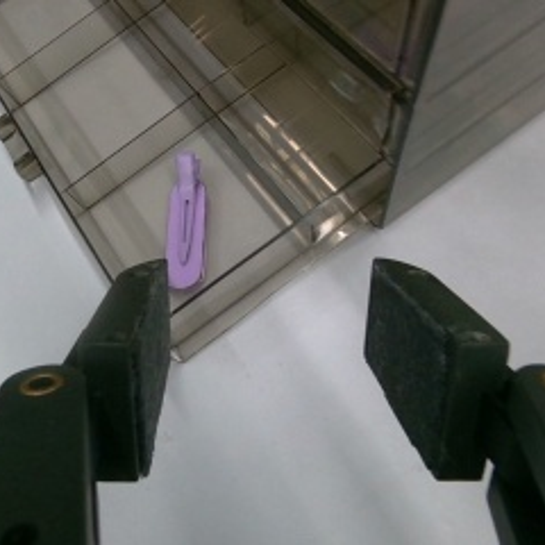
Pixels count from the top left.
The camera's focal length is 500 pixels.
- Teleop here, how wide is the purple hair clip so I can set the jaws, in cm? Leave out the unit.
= 1.4
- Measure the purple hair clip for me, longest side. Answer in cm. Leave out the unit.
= 5.4
